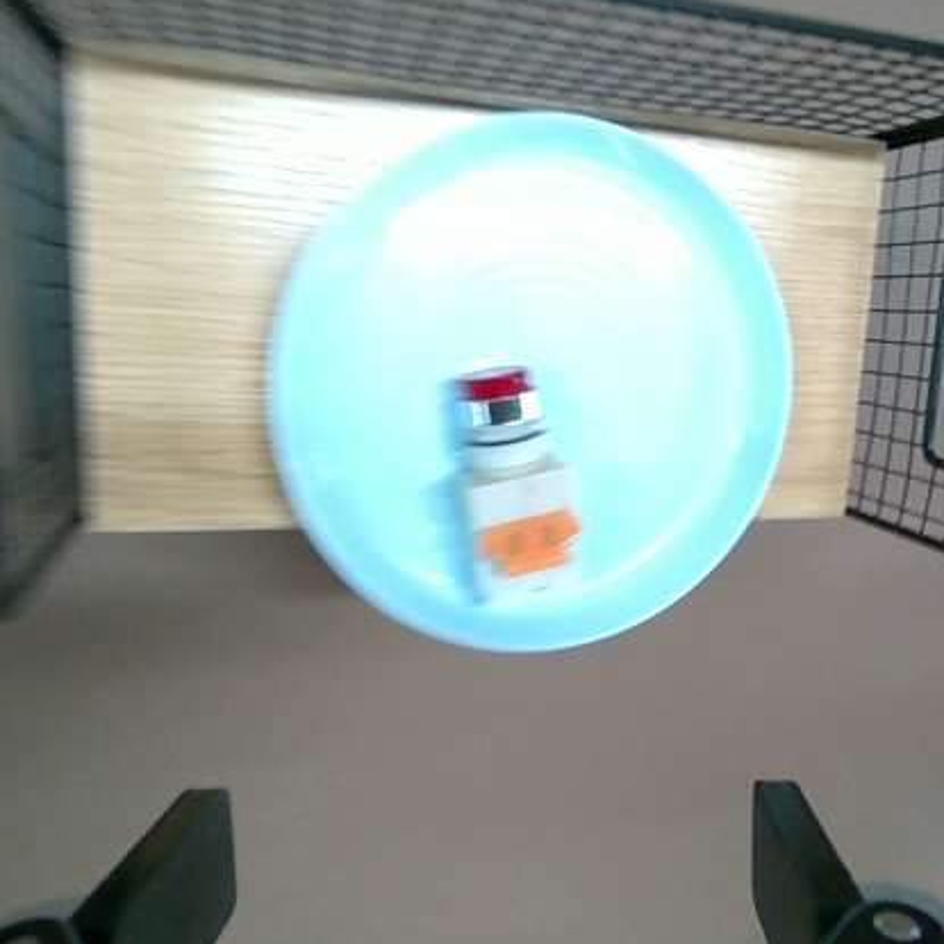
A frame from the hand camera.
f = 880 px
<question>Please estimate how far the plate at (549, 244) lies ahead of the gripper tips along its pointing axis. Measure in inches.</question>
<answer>6.0 in</answer>
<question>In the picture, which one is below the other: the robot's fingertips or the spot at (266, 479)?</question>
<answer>the robot's fingertips</answer>
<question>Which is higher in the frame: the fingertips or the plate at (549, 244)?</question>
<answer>the plate at (549, 244)</answer>
